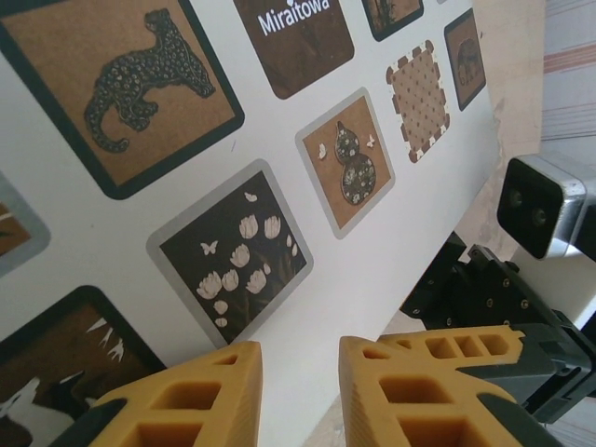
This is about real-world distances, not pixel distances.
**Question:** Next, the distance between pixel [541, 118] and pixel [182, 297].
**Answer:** From pixel [541, 118] to pixel [182, 297] it is 0.610 m.

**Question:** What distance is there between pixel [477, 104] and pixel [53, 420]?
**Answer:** Measured point to point, pixel [477, 104] and pixel [53, 420] are 0.198 m apart.

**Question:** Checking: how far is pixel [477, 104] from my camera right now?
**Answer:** In camera coordinates, pixel [477, 104] has a depth of 0.177 m.

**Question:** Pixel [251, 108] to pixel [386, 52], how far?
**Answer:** The direct distance between pixel [251, 108] and pixel [386, 52] works out to 0.062 m.

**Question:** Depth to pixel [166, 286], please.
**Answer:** Pixel [166, 286] lies at roughly 0.079 m from the camera.

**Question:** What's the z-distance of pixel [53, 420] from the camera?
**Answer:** The camera sees pixel [53, 420] at a depth of 0.065 m.

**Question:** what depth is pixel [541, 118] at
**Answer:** In this image, the depth of pixel [541, 118] is roughly 0.524 m.

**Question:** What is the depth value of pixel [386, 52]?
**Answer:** Pixel [386, 52] sits 0.123 m from the camera.

